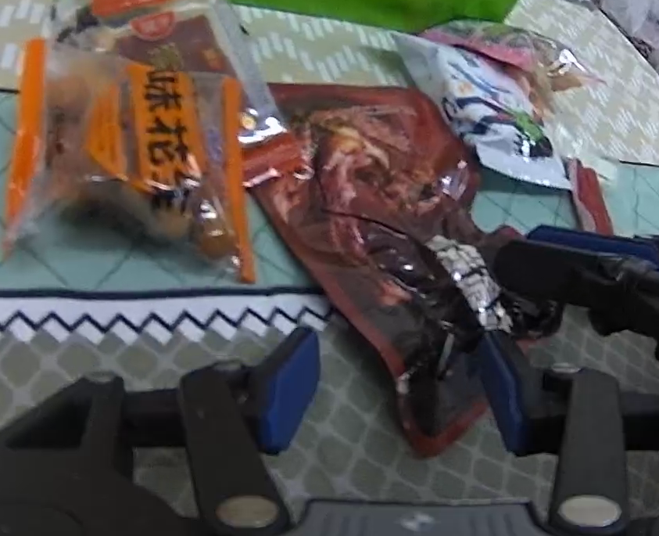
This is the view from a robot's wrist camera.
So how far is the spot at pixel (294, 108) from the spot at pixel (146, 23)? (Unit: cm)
6.6
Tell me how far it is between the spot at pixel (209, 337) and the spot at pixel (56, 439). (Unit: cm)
8.1
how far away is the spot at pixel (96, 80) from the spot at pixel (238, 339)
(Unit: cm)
8.3
